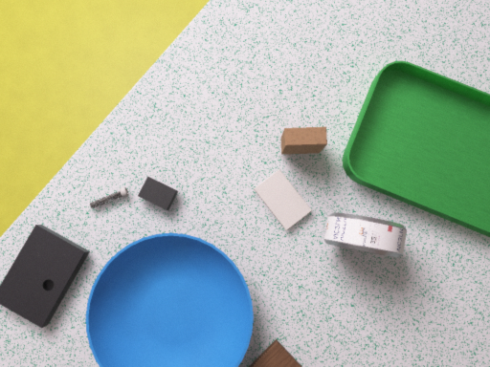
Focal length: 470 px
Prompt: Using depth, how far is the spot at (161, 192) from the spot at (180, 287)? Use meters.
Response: Roughly 0.113 metres.

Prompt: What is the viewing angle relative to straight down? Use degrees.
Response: Roughly 6 degrees.

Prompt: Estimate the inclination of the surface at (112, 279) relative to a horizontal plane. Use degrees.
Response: Roughly 49 degrees.

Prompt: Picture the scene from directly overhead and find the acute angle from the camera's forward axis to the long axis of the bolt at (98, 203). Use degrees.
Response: Roughly 69 degrees.

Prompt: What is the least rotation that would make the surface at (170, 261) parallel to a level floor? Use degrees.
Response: Roughly 30 degrees.

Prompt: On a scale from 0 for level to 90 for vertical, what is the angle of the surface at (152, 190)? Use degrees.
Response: Roughly 0 degrees.

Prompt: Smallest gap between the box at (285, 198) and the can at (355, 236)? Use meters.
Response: Roughly 0.024 metres.

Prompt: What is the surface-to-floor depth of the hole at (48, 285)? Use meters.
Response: Roughly 0.010 metres.

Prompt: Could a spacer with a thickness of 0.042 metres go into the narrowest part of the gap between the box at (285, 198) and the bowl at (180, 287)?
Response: Yep.

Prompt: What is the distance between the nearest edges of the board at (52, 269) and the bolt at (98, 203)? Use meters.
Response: Roughly 0.045 metres.

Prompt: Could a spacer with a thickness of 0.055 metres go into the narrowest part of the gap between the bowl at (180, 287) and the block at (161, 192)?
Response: Nope.

